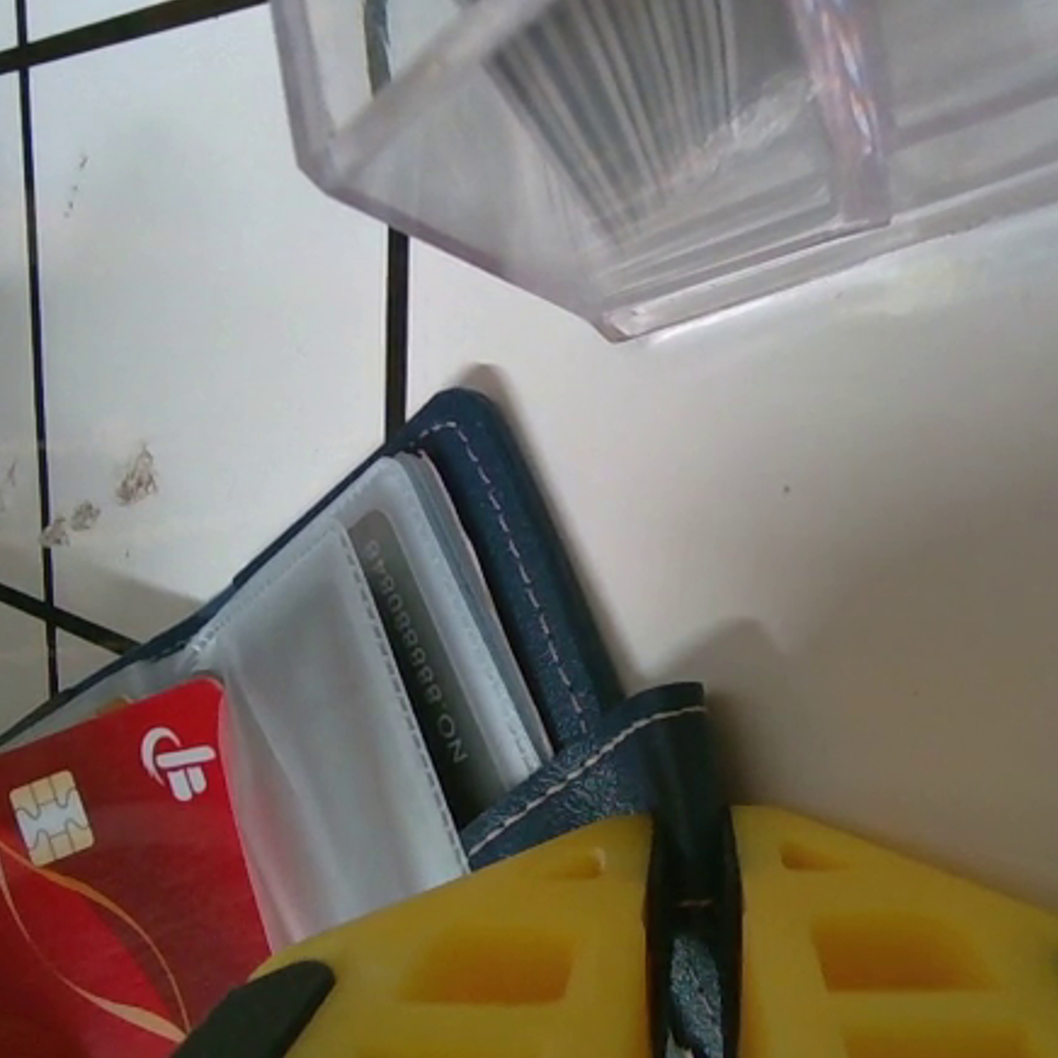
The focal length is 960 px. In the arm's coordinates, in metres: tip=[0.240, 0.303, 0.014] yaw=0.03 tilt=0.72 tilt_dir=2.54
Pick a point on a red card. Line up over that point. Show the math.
Red card: at (69, 852)
Going straight down, the gripper lands at: (695, 863)
Error right in the image ≈ -0.088 m
Error up in the image ≈ -0.012 m
Image right, in the arm's axes = (cos(yaw), sin(yaw)) = (cos(0.03), sin(0.03)) = (1.000, 0.030)
Image up, in the arm's axes = (-sin(yaw), cos(yaw)) = (-0.030, 1.000)
Move = error right · image right + error up · image up = -0.088 · (1.000, 0.030) + (-0.012) · (-0.030, 1.000) = (-0.088, -0.015) m
New position = tip + move = (0.240, 0.303) + (-0.088, -0.015) = (0.152, 0.288) m
Length of the move = √((-0.088)² + (-0.015)²) = 0.089 m
Lined up already (within 0.02 m)? 0.089 ≥ 0.02, so no
